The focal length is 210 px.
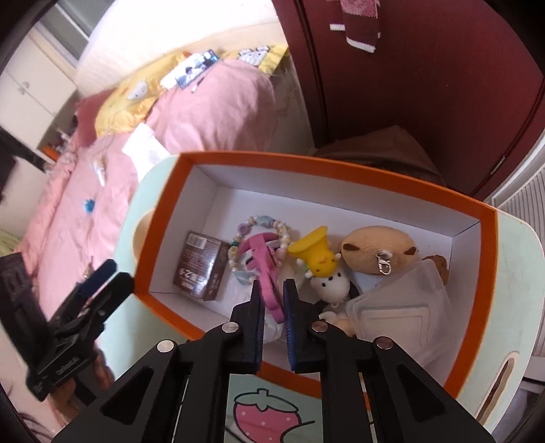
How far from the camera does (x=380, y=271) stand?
0.104 m

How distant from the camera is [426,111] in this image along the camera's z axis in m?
0.412

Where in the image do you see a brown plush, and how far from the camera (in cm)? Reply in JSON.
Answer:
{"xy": [375, 252], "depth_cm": 10.7}

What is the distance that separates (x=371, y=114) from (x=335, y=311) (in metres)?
0.663

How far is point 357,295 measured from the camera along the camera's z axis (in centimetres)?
14.5

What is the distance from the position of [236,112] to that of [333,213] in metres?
0.378

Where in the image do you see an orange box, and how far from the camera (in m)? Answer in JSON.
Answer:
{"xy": [170, 218], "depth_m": 0.166}

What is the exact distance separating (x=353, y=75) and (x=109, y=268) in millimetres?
696

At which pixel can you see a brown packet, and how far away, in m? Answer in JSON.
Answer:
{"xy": [201, 266], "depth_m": 0.176}

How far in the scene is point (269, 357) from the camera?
119 mm

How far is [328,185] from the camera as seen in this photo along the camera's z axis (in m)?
0.141

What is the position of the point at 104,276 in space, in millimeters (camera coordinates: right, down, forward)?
(-190, 51, 179)

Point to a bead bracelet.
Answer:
(244,232)

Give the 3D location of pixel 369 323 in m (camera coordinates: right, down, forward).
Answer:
(0.067, 0.063, 0.122)

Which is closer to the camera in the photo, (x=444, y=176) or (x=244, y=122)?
(x=244, y=122)

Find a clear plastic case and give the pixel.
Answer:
[402,303]

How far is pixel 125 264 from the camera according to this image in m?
0.246

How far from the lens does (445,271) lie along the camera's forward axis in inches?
4.54

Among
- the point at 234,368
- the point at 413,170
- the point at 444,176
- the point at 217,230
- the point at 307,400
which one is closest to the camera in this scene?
the point at 234,368

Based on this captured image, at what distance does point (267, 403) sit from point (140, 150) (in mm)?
610

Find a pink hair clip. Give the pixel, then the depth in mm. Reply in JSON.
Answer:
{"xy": [264, 262], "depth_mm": 139}

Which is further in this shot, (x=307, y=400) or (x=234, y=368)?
(x=307, y=400)

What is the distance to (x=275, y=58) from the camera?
43.7 centimetres
